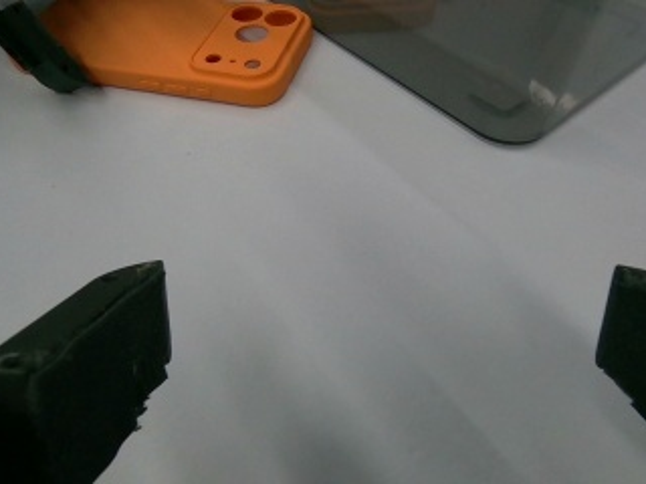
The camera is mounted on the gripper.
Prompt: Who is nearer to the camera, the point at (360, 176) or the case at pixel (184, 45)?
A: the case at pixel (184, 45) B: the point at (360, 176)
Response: B: the point at (360, 176)

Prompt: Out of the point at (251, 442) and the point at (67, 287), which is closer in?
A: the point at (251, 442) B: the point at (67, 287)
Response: A: the point at (251, 442)

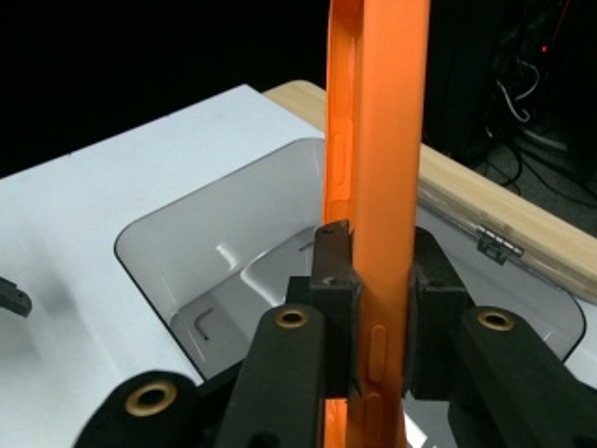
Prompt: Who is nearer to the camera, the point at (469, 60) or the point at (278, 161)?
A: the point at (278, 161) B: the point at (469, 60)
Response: A: the point at (278, 161)

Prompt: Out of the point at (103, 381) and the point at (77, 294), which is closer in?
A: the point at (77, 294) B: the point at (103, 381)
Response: B: the point at (103, 381)

